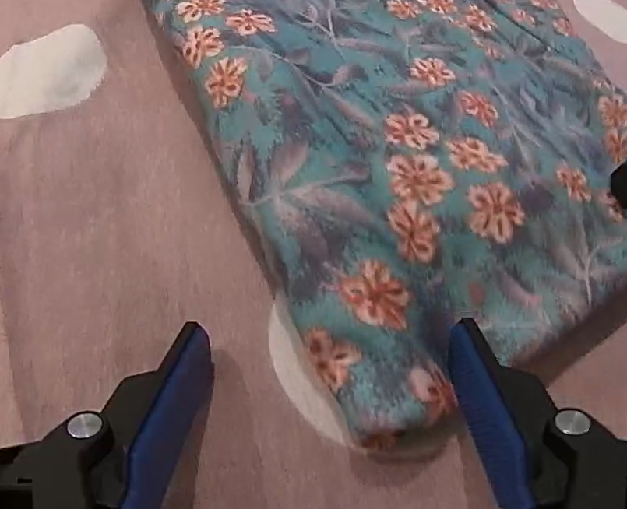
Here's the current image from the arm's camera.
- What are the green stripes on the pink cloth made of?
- The pink cloth has white spots, not green stripes.
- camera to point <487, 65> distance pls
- roughly 19 centimeters
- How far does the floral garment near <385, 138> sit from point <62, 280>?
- roughly 11 centimeters
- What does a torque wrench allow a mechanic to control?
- How tightly a fastener is turned
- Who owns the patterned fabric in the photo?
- The photo does not show that.
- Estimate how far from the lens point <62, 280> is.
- roughly 12 centimeters
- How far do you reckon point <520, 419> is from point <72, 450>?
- roughly 8 centimeters
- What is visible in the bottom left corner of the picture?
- A gripper finger
